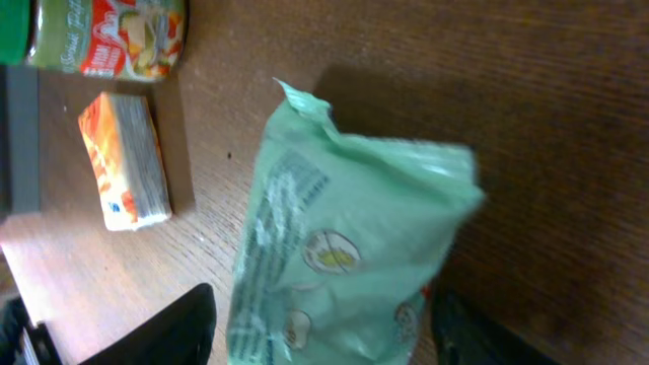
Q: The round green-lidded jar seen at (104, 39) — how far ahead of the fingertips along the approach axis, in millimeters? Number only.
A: 83
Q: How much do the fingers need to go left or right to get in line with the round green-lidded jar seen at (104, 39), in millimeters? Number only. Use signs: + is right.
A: -95
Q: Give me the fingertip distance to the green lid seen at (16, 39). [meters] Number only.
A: 0.151
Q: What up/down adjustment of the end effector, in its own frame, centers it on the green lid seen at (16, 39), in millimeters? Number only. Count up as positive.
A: 69
